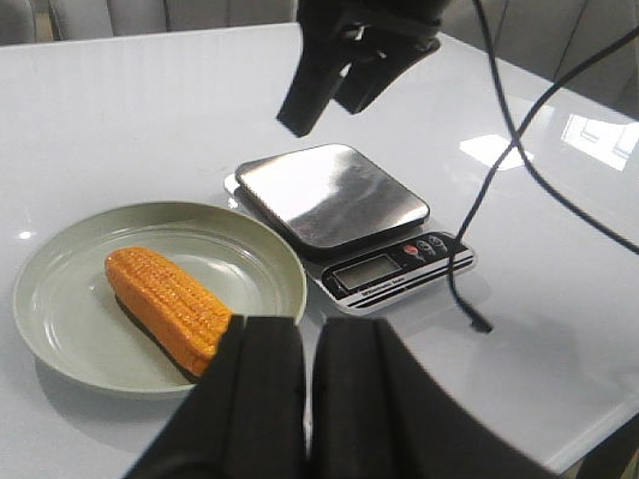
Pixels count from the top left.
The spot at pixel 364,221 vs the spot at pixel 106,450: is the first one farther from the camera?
Yes.
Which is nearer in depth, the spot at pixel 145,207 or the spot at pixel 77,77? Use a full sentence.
From the camera's viewpoint, the closer of the spot at pixel 145,207 and the spot at pixel 77,77 is the spot at pixel 145,207.
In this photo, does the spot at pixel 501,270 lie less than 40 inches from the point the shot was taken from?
Yes.
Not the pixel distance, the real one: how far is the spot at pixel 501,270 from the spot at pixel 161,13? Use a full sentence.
Going straight from the spot at pixel 501,270 to the spot at pixel 161,13 covers 37.9 inches.
